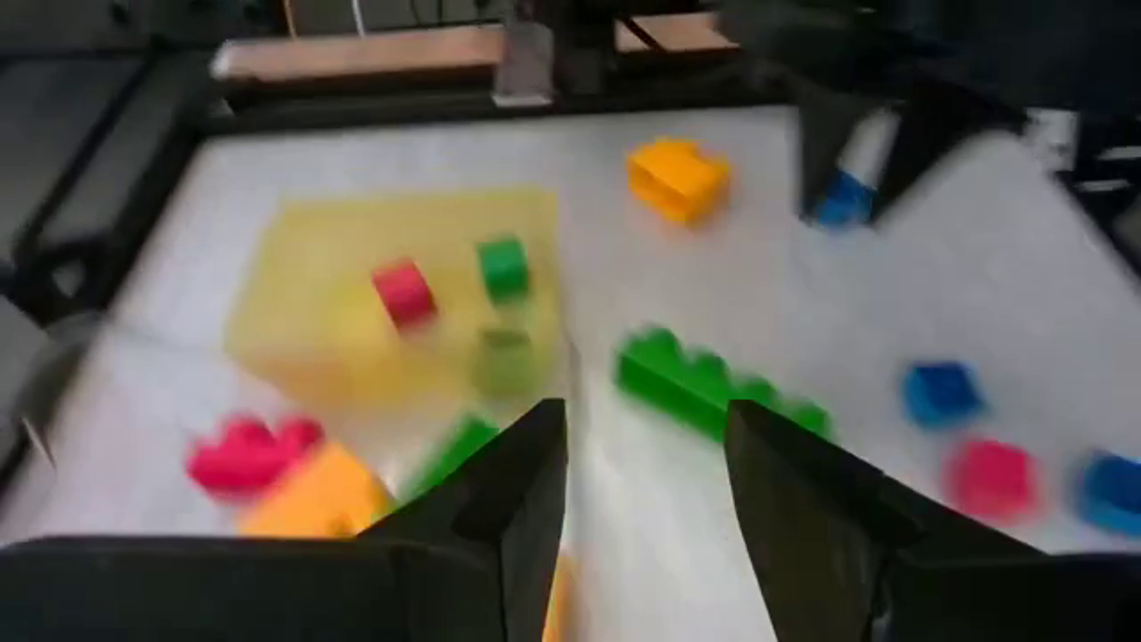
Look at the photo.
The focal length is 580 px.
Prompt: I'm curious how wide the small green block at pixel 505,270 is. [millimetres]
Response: 29 mm

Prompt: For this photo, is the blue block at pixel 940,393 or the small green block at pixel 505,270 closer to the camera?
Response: The blue block is in front.

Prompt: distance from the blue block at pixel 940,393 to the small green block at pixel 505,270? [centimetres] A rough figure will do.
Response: Roughly 27 cm.

